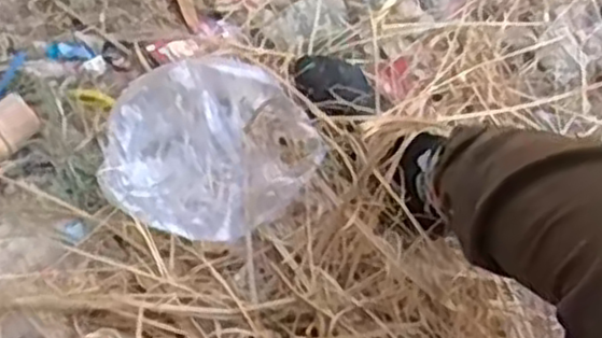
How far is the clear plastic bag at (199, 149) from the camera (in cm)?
80.7
